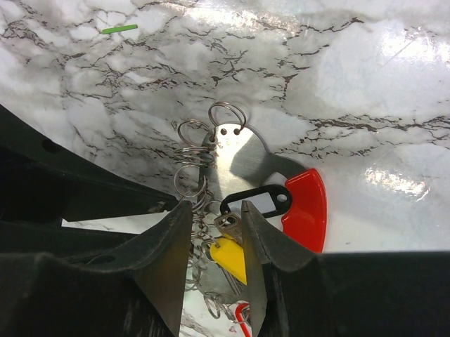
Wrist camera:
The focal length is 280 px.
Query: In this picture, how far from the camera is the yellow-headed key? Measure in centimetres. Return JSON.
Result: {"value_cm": 19.8}
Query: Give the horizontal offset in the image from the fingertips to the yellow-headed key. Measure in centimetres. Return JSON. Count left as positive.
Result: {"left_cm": -0.7}
